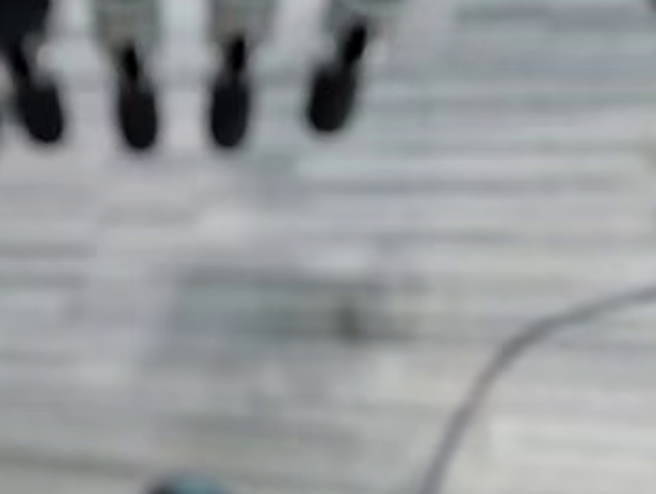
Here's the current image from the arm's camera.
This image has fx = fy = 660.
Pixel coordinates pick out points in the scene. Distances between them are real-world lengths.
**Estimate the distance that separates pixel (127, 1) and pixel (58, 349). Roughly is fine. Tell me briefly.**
Pixel (127, 1) and pixel (58, 349) sit about 57cm from each other.

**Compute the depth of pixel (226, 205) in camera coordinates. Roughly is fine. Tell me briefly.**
In camera coordinates, pixel (226, 205) has a depth of 70cm.

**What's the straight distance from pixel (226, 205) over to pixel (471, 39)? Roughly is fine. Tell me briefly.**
Going straight from pixel (226, 205) to pixel (471, 39) covers 32cm.

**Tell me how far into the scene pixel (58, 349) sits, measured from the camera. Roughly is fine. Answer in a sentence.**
Seen from the camera, pixel (58, 349) lies at a depth of 64cm.

